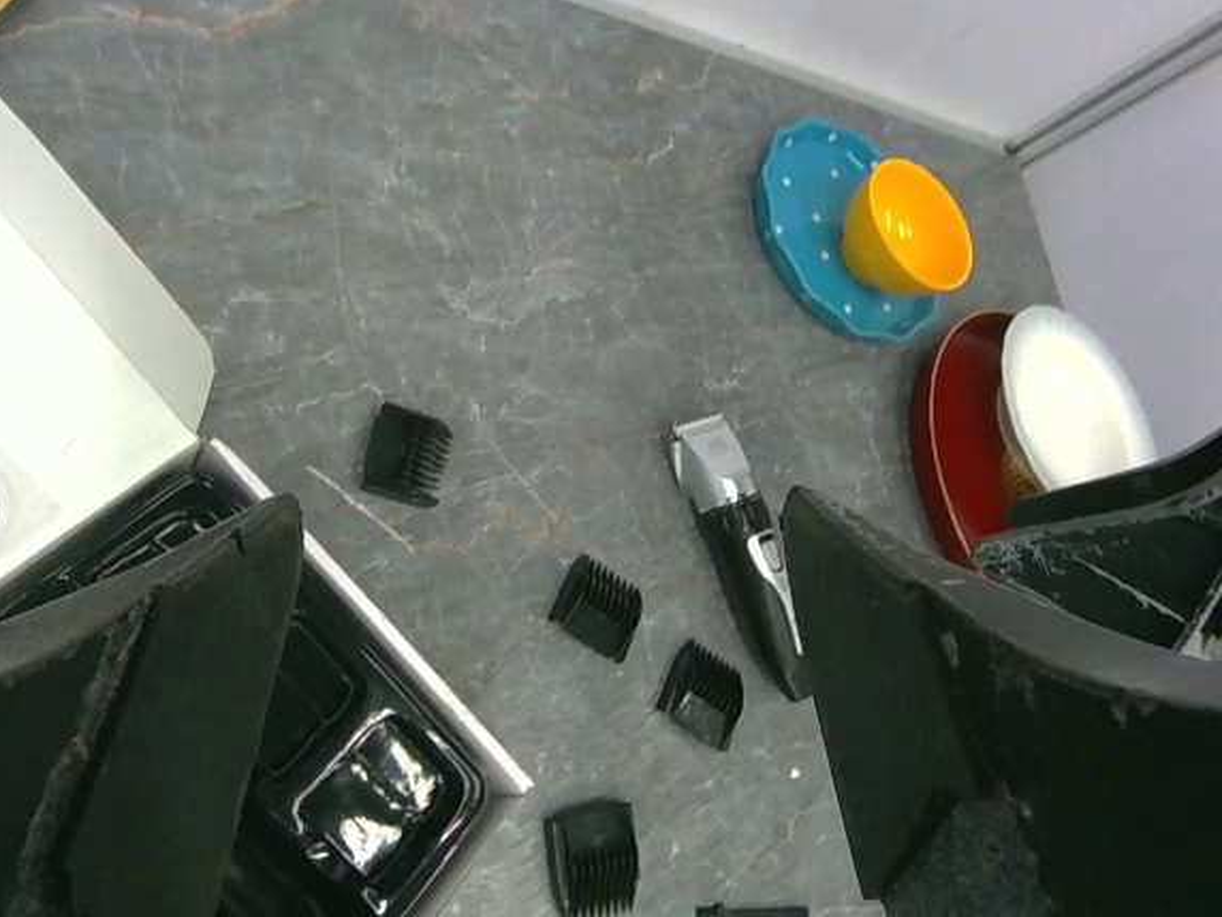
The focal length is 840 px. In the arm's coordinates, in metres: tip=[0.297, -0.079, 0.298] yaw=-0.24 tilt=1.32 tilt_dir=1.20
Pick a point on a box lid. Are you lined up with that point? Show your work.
Box lid: at (9, 317)
Where the gripper would land if it went straight down: (261, 668)
Error right in the image ≈ -0.122 m
Error up in the image ≈ 0.119 m
Image right, in the arm's axes = (cos(yaw), sin(yaw)) = (cos(-0.24), sin(-0.24)) = (0.971, -0.238)
Image up, in the arm's axes = (-sin(yaw), cos(yaw)) = (0.238, 0.971)
Move = error right × image right + error up × image up = -0.122 × (0.971, -0.238) + 0.119 × (0.238, 0.971) = (-0.090, 0.145) m
New position = tip + move = (0.297, -0.079) + (-0.090, 0.145) = (0.207, 0.066) m
Length of the move = √((-0.090)² + 0.145²) = 0.171 m
Lined up (within 0.02 m)? 0.171 ≥ 0.02, so no
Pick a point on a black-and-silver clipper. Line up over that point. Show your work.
Black-and-silver clipper: at (712, 469)
Where the gripper would land if it went straight down: (261, 668)
Error right in the image ≈ 0.244 m
Error up in the image ≈ 0.125 m
Image right, in the arm's axes = (cos(yaw), sin(yaw)) = (cos(-0.24), sin(-0.24)) = (0.971, -0.238)
Image up, in the arm's axes = (-sin(yaw), cos(yaw)) = (0.238, 0.971)
Move = error right × image right + error up × image up = 0.244 × (0.971, -0.238) + 0.125 × (0.238, 0.971) = (0.267, 0.063) m
New position = tip + move = (0.297, -0.079) + (0.267, 0.063) = (0.564, -0.016) m
Length of the move = √(0.267² + 0.063²) = 0.274 m
Lined up before the move (within 0.02 m)? 0.274 ≥ 0.02, so no
